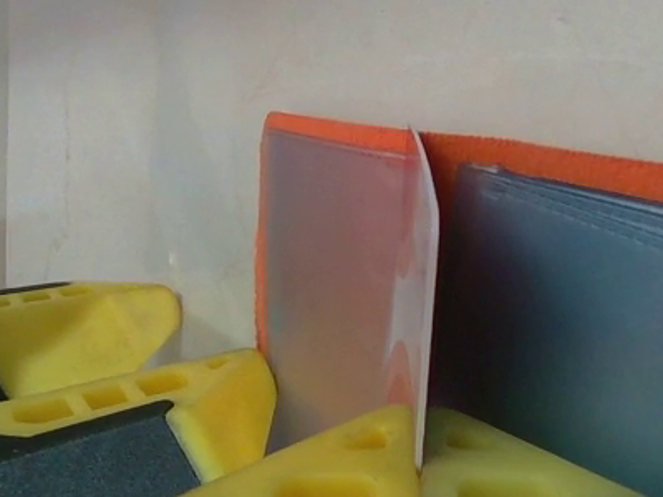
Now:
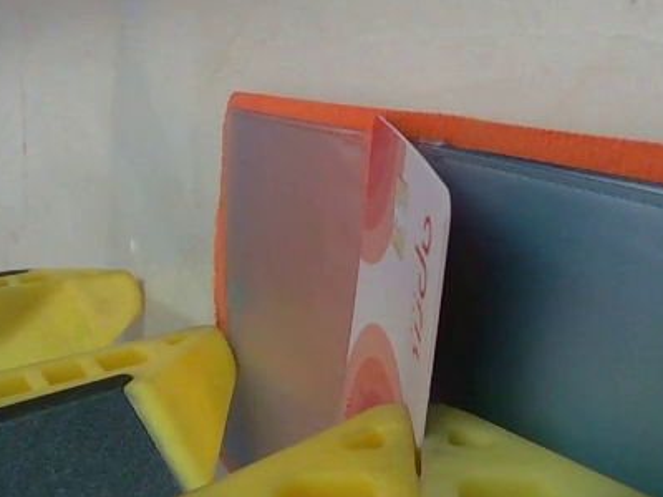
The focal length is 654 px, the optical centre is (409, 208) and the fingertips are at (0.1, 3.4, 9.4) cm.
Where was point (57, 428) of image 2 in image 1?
[98, 455]
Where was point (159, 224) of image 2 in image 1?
[199, 239]
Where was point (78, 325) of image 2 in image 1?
[117, 339]
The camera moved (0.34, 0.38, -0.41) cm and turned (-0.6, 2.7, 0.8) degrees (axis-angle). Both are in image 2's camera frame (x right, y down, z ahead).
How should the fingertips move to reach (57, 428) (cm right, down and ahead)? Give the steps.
Same point in image 1: (98, 455)
Lens distortion: small
With the camera's turn undone = (98, 455) rotated by (0.6, -2.7, -0.8) degrees = (64, 458)
Disparity in y = 458 − 428 = 30 px
Pixels from centre = 458 − 208 = 250 px
Depth = (focal length × move down − pixels from centre × move ahead) ÷ disparity = (654 × 0.38 − 250 × (-0.41)) ÷ 30 = (248.52 − (-102.5)) ÷ 30 = 351.02 ÷ 30 = 11.7 cm
Right of the camera = (x − centre x) × depth ÷ focal length = (57 − 409) × 11.7 ÷ 654 = -6.3 cm
Down from the camera = (y − centre y) × depth ÷ focal length = (428 − 208) × 11.7 ÷ 654 = 3.9 cm
From the fingertips = (right, down, depth) − fingertips = (-6.3, 3.9, 11.7) − (0.1, 3.4, 9.4) = (-6.4, 0.5, 2.3) cm
Between the fingers? no
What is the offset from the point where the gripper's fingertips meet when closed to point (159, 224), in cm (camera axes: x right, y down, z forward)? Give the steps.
Same point in image 1: (199, 239)
Lens distortion: small
With the camera's turn undone = (199, 239) rotated by (0.6, -2.7, -0.8) degrees = (165, 236)
Disparity in y = 236 − 224 = 12 px
Pixels from centre = 236 − 208 = 28 px
Depth = (focal length × move down − pixels from centre × move ahead) ÷ disparity = (654 × 0.38 − 28 × (-0.41)) ÷ 12 = (248.52 − (-11.48)) ÷ 12 = 260 ÷ 12 = 21.7 cm
Right of the camera = (x − centre x) × depth ÷ focal length = (159 − 409) × 21.7 ÷ 654 = -8.3 cm
Down from the camera = (y − centre y) × depth ÷ focal length = (224 − 208) × 21.7 ÷ 654 = 0.5 cm
From the fingertips = (right, down, depth) − fingertips = (-8.3, 0.5, 21.7) − (0.1, 3.4, 9.4) = (-8.4, -2.9, 12.3) cm
Between the fingers? no
